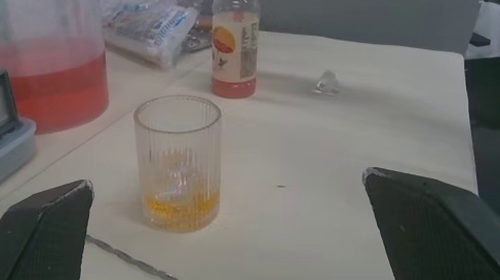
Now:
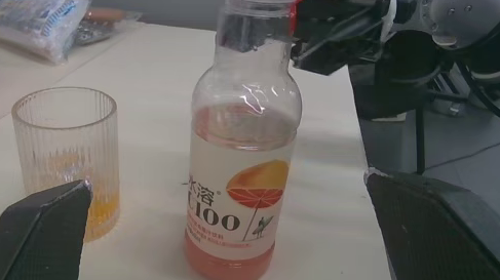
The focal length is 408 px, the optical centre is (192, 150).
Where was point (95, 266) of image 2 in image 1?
[196, 253]
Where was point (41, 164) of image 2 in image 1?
[155, 162]
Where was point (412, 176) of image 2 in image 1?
on the gripper
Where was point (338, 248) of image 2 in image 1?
hidden
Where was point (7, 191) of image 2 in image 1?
[124, 183]
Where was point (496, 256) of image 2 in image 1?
on the gripper
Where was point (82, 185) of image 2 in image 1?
on the gripper
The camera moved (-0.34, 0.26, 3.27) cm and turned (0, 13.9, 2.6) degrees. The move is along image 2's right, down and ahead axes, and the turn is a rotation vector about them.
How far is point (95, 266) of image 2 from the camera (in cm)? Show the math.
Same point in image 1: (196, 253)
Lens distortion: small
Corrected for the turn = (196, 253) rotated by (0, -13.9, -2.6) degrees = (100, 258)
Disparity in y = 258 - 266 = -8 px, too small to triangulate
Depth by eye: about 27.1 cm
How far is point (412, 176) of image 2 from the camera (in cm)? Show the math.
Same point in image 1: it moves with the camera, so can't triangulate
Depth by eye: about 8.8 cm
